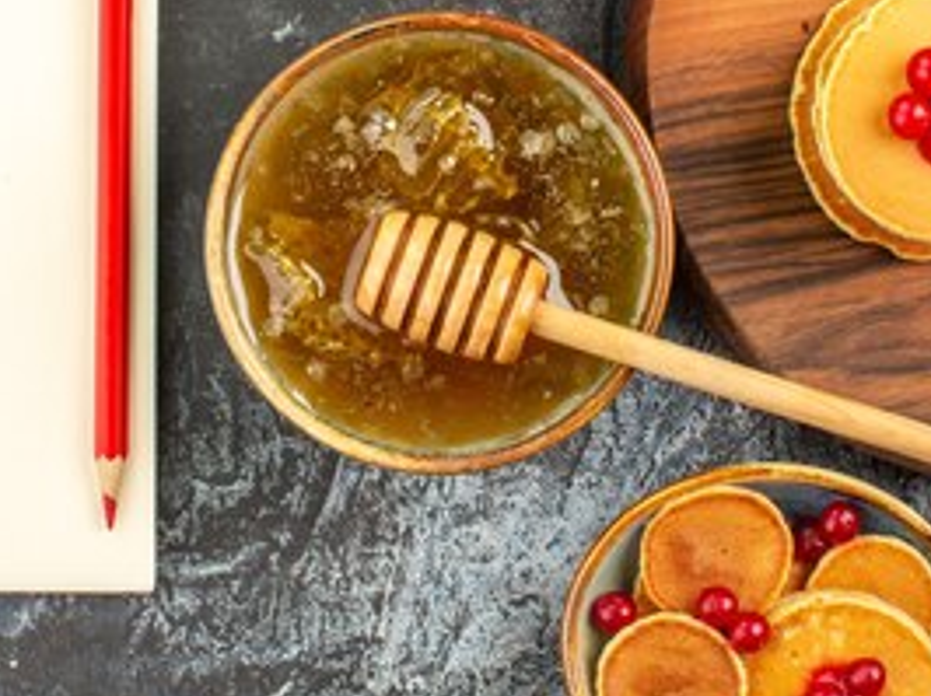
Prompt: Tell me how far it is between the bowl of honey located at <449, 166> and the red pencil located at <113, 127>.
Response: 8.2 centimeters

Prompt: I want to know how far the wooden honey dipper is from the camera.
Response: 63.4 centimeters

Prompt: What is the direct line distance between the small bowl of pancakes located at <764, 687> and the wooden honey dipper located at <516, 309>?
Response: 10.9 centimeters

